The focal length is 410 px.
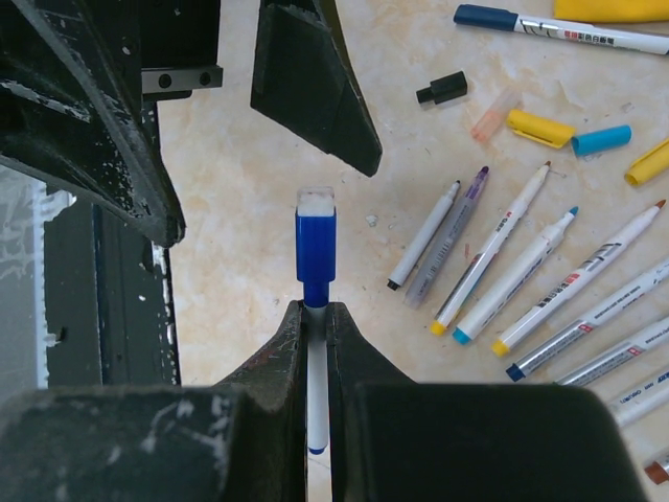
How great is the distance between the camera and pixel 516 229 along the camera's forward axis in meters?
0.26

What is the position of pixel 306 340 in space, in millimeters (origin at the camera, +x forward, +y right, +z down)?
(105, -7, 22)

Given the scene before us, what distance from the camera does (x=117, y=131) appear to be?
0.316ft

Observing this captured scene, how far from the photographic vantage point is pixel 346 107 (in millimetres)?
163

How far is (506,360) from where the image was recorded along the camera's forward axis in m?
0.26

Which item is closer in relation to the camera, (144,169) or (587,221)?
(144,169)

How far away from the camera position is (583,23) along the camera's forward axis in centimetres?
26.7

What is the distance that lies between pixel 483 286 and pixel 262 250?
6.21 inches

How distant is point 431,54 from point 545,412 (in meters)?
0.31

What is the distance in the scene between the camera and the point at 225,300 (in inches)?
12.17

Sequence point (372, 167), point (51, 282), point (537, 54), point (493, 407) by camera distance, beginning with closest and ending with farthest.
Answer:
point (493, 407) < point (372, 167) < point (537, 54) < point (51, 282)

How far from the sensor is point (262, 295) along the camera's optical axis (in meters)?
0.30

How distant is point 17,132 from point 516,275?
9.81 inches

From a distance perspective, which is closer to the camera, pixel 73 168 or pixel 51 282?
pixel 73 168

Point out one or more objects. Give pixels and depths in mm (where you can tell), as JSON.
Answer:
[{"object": "blue cap", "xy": [315, 252], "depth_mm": 129}, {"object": "pen", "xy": [316, 397]}]

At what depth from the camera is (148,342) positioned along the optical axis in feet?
1.04

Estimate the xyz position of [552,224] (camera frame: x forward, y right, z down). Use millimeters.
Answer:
(260, 139, -19)

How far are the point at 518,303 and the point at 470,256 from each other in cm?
4.2
